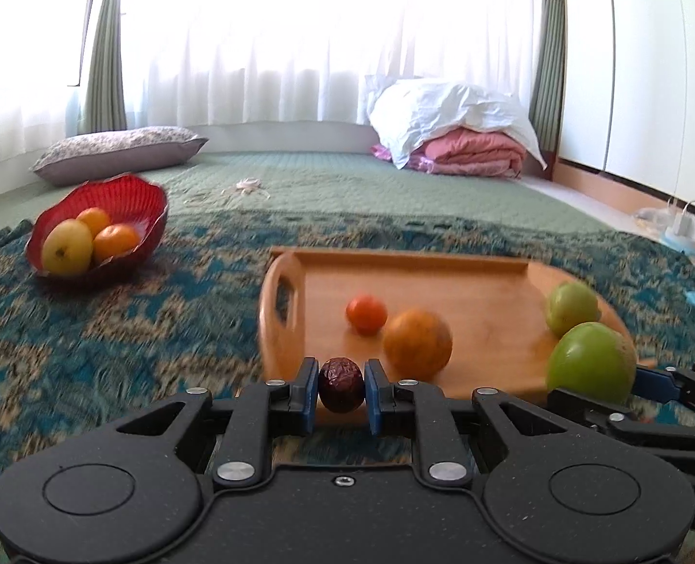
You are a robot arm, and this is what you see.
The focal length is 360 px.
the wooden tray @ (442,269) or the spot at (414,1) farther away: The spot at (414,1)
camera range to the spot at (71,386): 22 centimeters
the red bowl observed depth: 46 centimeters
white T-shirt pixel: Not in view
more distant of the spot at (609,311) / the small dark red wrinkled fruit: The spot at (609,311)
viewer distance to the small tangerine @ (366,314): 31 centimeters
